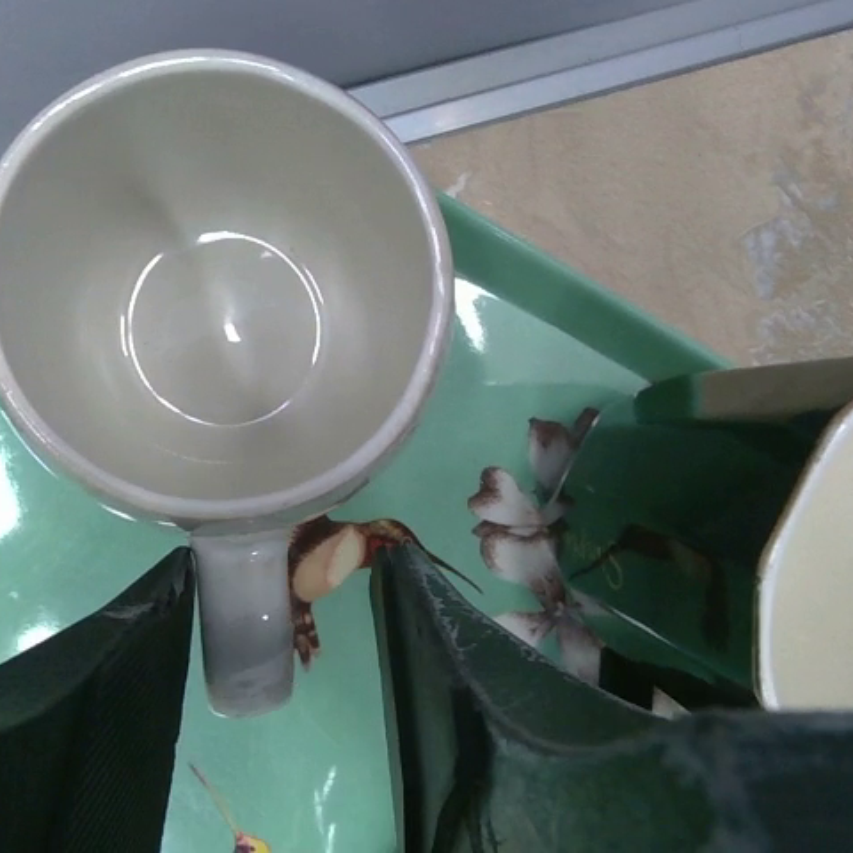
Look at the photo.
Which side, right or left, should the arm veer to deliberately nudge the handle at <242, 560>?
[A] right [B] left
[B]
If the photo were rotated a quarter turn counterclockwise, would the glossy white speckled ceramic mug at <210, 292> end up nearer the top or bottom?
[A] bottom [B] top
[A]
